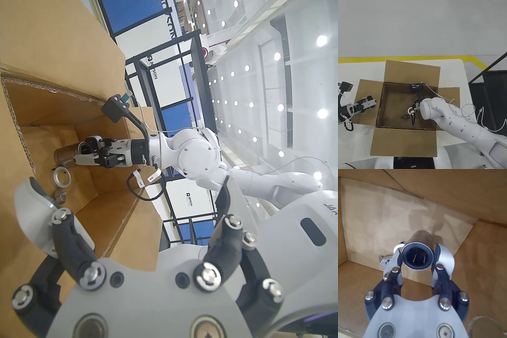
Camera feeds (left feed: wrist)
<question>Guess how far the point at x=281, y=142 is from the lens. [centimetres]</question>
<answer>The depth is 458.9 centimetres.</answer>
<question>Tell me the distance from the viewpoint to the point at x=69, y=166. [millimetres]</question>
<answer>Estimated at 345 millimetres.</answer>
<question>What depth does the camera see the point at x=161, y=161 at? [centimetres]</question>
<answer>Somewhere near 31.0 centimetres.</answer>
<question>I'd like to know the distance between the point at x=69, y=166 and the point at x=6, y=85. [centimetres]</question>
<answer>I'd say 25.0 centimetres.</answer>
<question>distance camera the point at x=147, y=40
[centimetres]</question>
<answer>Looks like 259.0 centimetres.</answer>
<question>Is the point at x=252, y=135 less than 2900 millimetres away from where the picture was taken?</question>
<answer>No.</answer>
